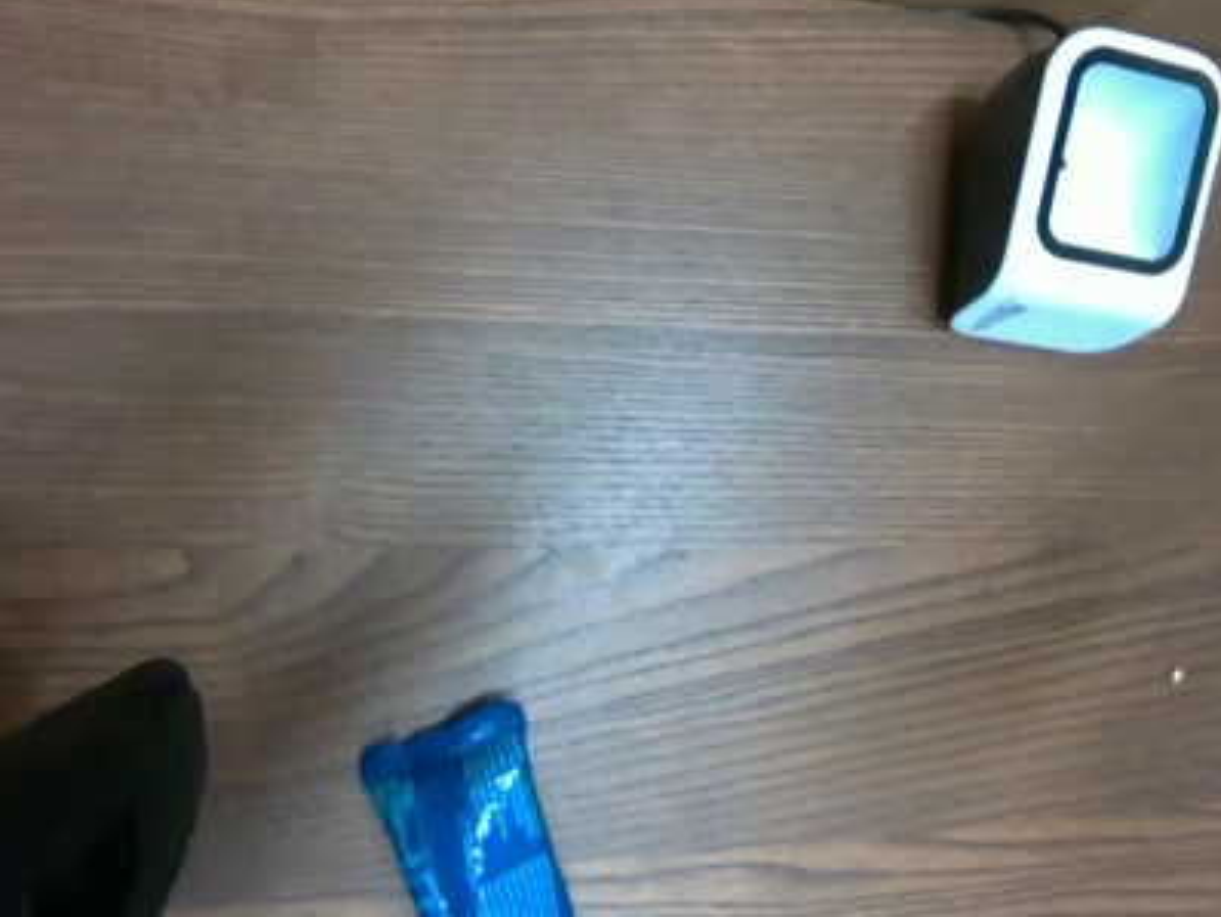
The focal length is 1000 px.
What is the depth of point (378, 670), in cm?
37.1
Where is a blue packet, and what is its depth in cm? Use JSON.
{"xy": [446, 780], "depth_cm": 35.6}
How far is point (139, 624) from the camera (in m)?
0.351
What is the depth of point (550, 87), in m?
0.426
